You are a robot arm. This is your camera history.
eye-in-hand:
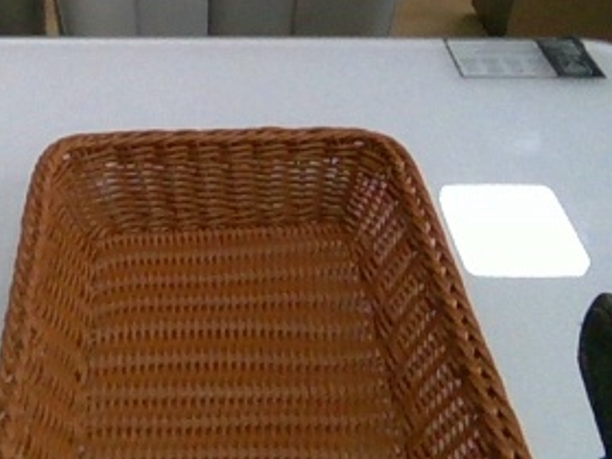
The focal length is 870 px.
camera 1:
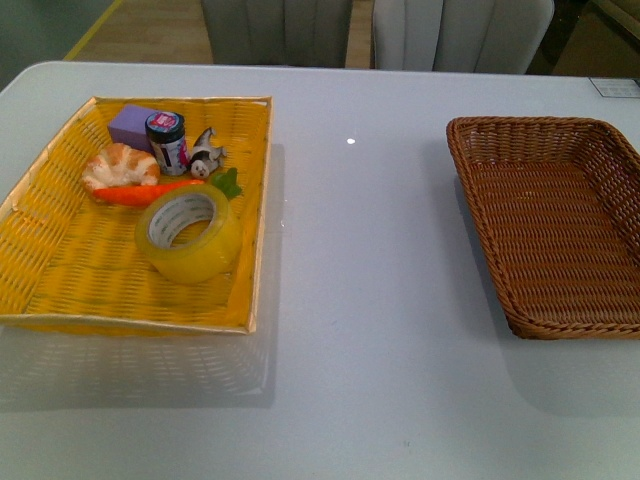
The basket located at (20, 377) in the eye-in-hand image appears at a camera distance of 41.6 cm.
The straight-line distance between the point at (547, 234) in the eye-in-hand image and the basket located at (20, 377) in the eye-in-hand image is 39.5 cm.
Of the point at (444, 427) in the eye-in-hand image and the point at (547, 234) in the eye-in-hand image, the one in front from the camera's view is the point at (444, 427) in the eye-in-hand image.
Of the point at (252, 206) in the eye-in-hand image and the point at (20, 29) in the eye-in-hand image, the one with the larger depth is the point at (20, 29) in the eye-in-hand image.
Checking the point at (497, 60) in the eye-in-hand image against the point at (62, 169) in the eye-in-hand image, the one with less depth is the point at (62, 169) in the eye-in-hand image.
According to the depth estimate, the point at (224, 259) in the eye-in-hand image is 57.8 cm from the camera.
